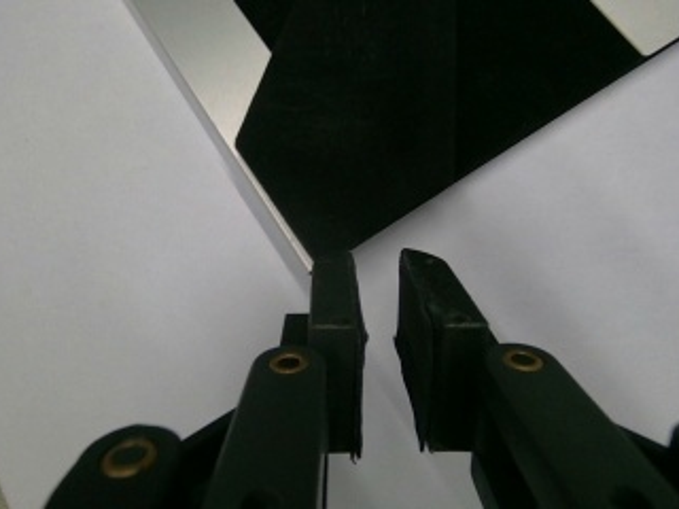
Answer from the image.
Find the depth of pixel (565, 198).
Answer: ~5.7 inches
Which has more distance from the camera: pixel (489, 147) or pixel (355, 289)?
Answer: pixel (489, 147)
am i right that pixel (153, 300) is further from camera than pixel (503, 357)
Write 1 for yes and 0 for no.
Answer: 1
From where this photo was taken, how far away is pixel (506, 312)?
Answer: ~5.4 inches
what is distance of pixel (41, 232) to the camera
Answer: ~5.6 inches
